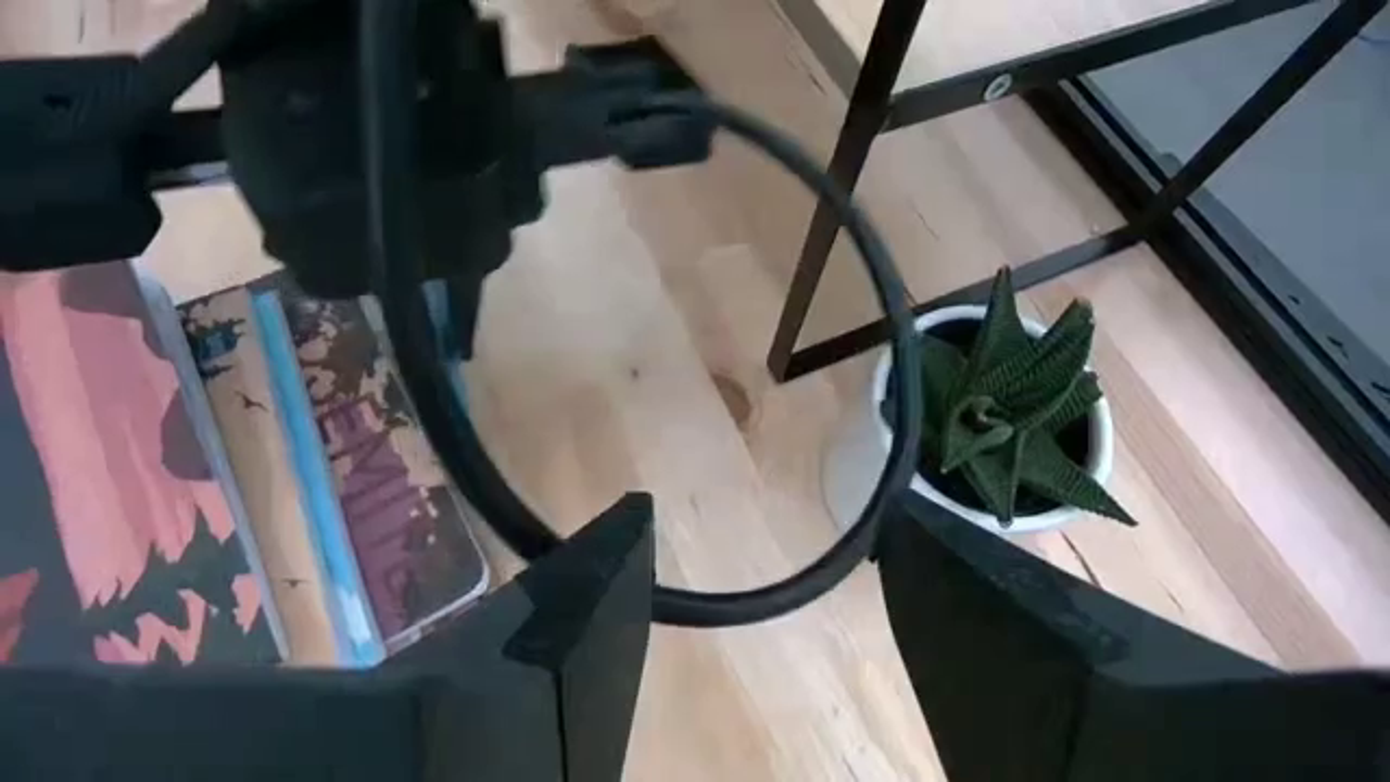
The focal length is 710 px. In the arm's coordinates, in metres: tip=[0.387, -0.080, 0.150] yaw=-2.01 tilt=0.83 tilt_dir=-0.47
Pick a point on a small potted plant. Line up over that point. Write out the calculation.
Small potted plant: pixel (1004, 413)
Where the gripper would land: (709, 647)
Gap right in the picture ≈ 0.081 m
Gap up in the picture ≈ 0.054 m
Picture right, in the arm's axes = (cos(yaw), sin(yaw)) = (cos(-2.01), sin(-2.01)) = (-0.425, -0.905)
Picture up, in the arm's axes = (-sin(yaw), cos(yaw)) = (0.905, -0.425)
Move = gap right × picture right + gap up × picture up = 0.081 × (-0.425, -0.905) + 0.054 × (0.905, -0.425) = (0.014, -0.096) m
Target = tip + move = (0.387, -0.080) + (0.014, -0.096) = (0.401, -0.176) m
Length of the move = √(0.014² + (-0.096)²) = 0.097 m
Lined up before the move (within 0.02 m)? 0.097 ≥ 0.02, so no
